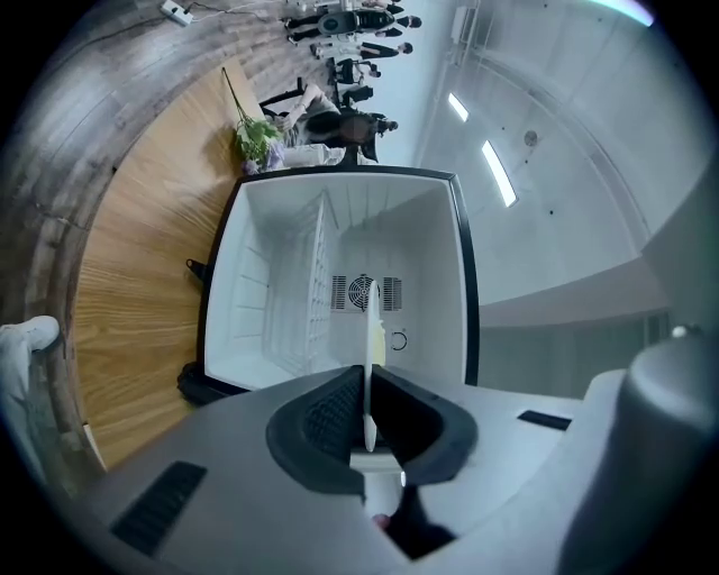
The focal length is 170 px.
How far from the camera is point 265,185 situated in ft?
0.912

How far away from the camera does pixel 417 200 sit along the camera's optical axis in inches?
12.31

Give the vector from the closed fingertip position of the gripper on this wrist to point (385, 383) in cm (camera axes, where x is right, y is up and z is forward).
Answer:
(0.6, -0.1, -2.4)

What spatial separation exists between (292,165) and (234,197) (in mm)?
230

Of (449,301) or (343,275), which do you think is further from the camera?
(343,275)

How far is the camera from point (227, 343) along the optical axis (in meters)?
0.256

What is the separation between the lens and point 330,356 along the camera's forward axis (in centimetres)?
39.1

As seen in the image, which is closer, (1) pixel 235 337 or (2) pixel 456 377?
(2) pixel 456 377

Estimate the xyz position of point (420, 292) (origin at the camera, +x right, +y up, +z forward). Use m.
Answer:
(0.141, -0.018, 0.389)

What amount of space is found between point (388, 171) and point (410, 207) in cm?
9.6

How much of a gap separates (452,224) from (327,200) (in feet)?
0.795

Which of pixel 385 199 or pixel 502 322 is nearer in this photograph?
pixel 385 199

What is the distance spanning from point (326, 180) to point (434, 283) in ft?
0.927

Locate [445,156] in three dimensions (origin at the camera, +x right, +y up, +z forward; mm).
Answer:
(2351, 3602, 3787)

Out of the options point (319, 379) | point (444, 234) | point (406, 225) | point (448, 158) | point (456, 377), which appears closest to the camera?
point (319, 379)

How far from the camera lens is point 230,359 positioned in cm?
25.6

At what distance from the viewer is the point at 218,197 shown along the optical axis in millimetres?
258

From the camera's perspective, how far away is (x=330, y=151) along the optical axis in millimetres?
411

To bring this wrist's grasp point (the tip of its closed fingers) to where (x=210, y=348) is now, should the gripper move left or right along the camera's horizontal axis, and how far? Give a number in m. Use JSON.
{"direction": "left", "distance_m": 0.259}

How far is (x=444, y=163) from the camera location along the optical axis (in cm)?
393.5

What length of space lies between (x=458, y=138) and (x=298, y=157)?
4.944 m

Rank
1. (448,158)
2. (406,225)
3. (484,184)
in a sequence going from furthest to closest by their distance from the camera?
(448,158)
(484,184)
(406,225)

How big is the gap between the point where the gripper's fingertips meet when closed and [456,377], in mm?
178

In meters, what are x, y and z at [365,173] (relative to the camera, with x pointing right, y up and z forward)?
(0.008, 0.197, 0.267)

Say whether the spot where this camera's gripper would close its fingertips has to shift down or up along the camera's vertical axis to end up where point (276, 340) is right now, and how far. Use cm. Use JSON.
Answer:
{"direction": "down", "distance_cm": 8.3}

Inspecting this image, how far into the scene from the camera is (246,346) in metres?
0.307

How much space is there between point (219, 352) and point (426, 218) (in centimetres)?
47.2
